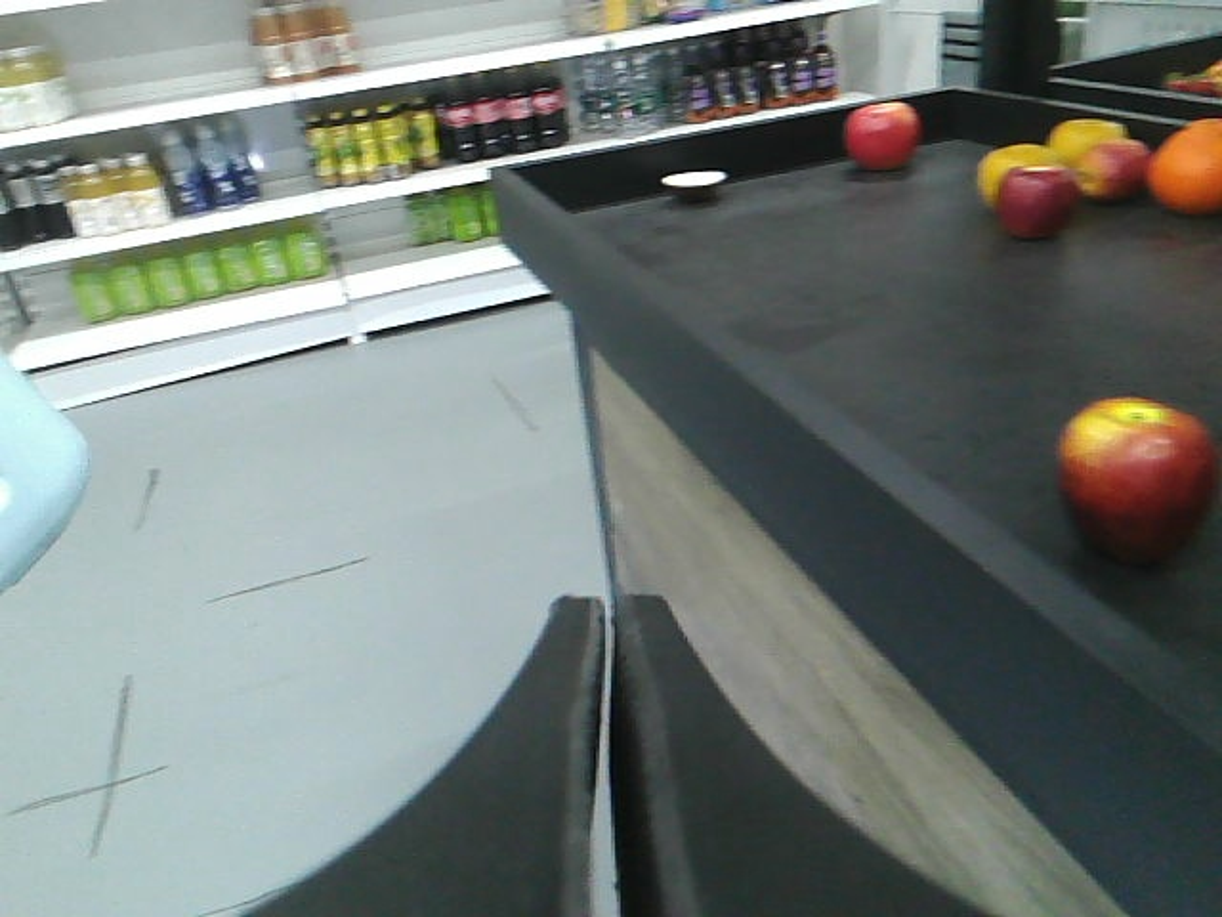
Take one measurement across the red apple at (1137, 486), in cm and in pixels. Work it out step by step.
True size: about 8.7 cm
Endpoints: (1137, 398), (1137, 562)
Apparent size = 562 - 398 = 164 px
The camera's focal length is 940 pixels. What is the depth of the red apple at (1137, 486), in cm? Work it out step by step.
Depth = focal length * true size / apparent size = 940 * 8.7 / 164 = 49.9 cm
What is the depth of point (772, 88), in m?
3.108
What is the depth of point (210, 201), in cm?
275.9
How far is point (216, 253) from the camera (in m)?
2.864
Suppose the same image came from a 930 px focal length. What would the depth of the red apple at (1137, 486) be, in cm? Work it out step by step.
Depth = focal length * true size / apparent size = 930 * 8.7 / 164 = 49.3 cm
